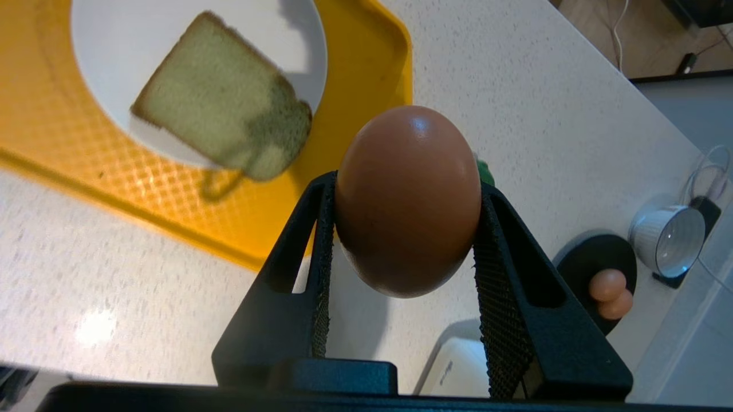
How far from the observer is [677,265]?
1.975ft

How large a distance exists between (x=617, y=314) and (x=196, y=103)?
0.67 metres

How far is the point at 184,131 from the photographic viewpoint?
1.008 feet

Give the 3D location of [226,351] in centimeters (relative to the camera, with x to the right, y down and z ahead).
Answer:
(-2.7, 2.8, 7.0)

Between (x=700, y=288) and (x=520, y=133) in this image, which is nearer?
(x=520, y=133)

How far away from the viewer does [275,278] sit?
8.8 cm

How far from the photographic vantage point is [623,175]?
0.57 metres

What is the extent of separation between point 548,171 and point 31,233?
1.910 feet

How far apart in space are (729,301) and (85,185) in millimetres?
1025

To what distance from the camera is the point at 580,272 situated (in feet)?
1.91

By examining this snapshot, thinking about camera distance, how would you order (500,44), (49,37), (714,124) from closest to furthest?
1. (49,37)
2. (500,44)
3. (714,124)

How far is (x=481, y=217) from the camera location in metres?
0.11

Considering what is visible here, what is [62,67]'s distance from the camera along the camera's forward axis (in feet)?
0.94

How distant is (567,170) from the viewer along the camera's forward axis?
0.52 m

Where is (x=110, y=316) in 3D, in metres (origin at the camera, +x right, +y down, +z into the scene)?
(-0.247, 0.104, 0.350)

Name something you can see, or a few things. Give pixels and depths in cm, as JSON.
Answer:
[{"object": "black round dish", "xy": [595, 262], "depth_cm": 59.0}, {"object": "pale bowl", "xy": [670, 240], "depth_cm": 60.1}, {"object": "brown egg", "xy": [408, 200], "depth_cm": 9.7}]

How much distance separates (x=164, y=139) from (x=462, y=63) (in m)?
0.32

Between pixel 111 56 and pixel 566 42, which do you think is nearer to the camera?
pixel 111 56
